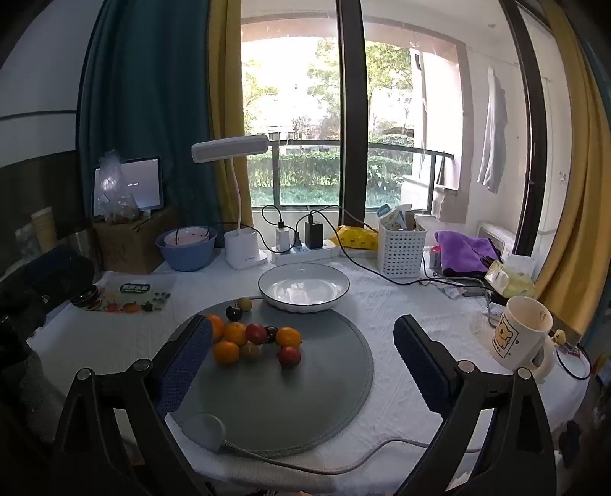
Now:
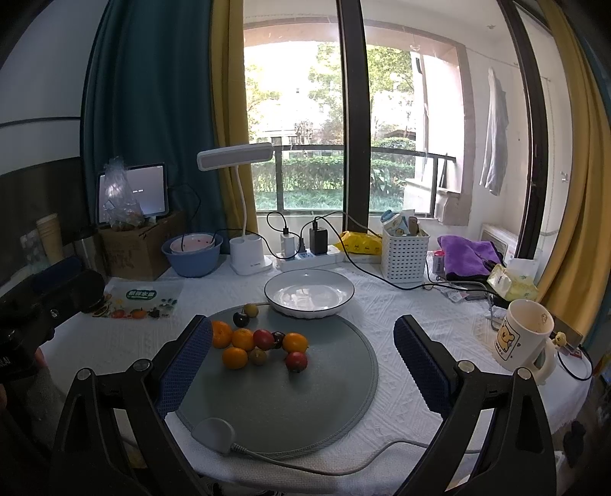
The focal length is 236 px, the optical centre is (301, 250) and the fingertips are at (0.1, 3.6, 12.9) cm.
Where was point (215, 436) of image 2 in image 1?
[208, 434]
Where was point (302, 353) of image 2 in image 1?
[295, 348]
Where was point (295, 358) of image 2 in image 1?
[288, 353]
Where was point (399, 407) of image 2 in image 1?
[394, 405]
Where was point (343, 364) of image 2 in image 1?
[337, 359]
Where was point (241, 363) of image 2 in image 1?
[233, 358]
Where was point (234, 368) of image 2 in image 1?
[226, 363]
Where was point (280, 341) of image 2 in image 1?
[273, 335]
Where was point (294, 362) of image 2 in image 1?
[287, 357]
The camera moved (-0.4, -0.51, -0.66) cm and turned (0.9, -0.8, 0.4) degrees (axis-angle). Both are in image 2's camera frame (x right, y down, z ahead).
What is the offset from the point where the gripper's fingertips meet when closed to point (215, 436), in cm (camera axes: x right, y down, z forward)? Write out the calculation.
Match in image 1: (208, 434)
Lens distortion: too large to triangulate
Depth by eye ≈ 18.7 cm
Right of the camera ≈ -9.5 cm
Down from the camera ≈ 20.7 cm
Offset = (right, down, depth) - fingertips = (-9.5, 20.7, 18.7) - (0.1, 3.6, 12.9) = (-9.6, 17.1, 5.8) cm
Between the fingers? no
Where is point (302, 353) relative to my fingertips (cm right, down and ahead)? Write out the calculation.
Match in image 1: (295, 348)
Lens distortion: small
Without the rotation = (295, 348) rotated by (-0.9, 0.8, -0.4) degrees = (299, 352)
Parallax in x = 299 - 302 = -3 px, too small to triangulate
Depth by eye ≈ 30.4 cm
Right of the camera ≈ 0.1 cm
Down from the camera ≈ 14.3 cm
Offset = (right, down, depth) - fingertips = (0.1, 14.3, 30.4) - (0.1, 3.6, 12.9) = (0.0, 10.7, 17.5) cm
Between the fingers? no
